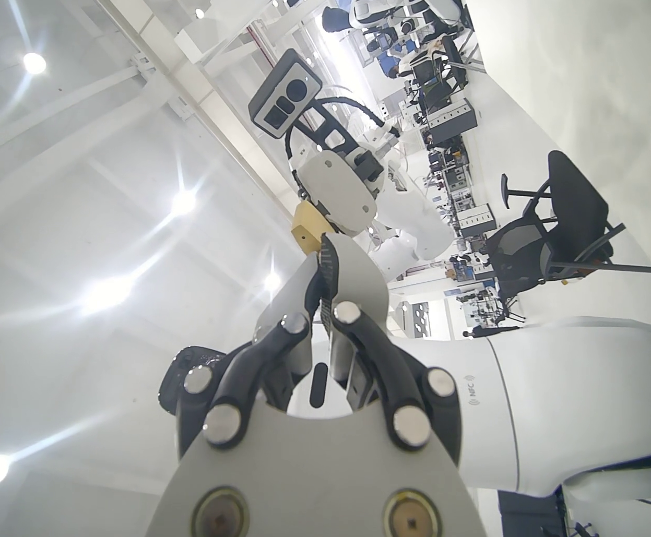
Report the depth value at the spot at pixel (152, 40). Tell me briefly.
Close to 289 centimetres.

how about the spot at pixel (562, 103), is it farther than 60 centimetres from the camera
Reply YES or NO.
NO.

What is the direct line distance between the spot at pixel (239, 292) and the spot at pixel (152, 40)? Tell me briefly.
Just about 361 centimetres.

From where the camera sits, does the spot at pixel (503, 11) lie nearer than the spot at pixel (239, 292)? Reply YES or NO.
YES.

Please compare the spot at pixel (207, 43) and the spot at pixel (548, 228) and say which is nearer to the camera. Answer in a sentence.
The spot at pixel (548, 228) is the nearer one.

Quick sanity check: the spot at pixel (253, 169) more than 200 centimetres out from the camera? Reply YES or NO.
YES.

